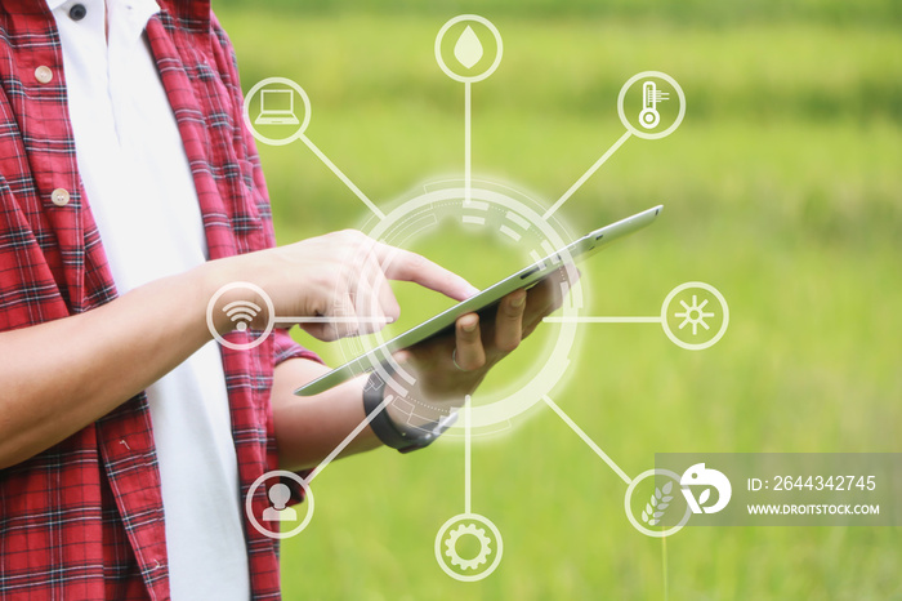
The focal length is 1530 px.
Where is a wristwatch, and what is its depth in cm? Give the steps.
Pixel: (393, 428)
Opposite edges: (364, 392), (432, 443)
Size in pixels = sqrt((432 - 364)^2 + (443 - 392)^2) = 85 px
True size: about 5.4 cm
Depth = focal length * true size / size in pixels = 1530 * 5.4 / 85 = 97.2 cm
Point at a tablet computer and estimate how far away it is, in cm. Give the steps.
Pixel: (482, 301)
Opposite edges: (297, 394), (660, 208)
Size in pixels = sqrt((660 - 297)^2 + (394 - 208)^2) = 408 px
True size: about 23.2 cm
Depth = focal length * true size / size in pixels = 1530 * 23.2 / 408 = 87.0 cm
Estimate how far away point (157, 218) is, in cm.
88.3
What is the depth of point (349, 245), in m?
0.833
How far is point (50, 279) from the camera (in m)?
0.820
